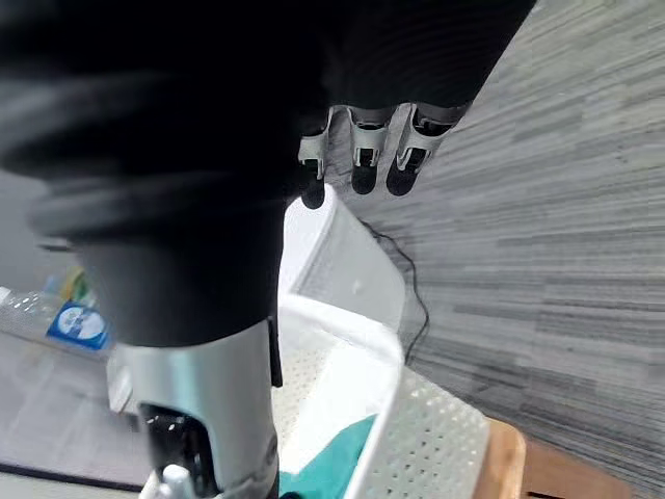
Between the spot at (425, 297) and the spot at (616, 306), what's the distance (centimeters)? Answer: 39.4 centimeters.
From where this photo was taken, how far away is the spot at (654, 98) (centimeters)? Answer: 63.2 centimeters.
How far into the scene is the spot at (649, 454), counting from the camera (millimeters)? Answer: 414 millimeters.
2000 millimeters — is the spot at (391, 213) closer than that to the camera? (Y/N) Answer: Y.
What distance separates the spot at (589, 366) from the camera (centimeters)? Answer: 51.9 centimeters.
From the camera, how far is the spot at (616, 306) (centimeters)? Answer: 52.9 centimeters.
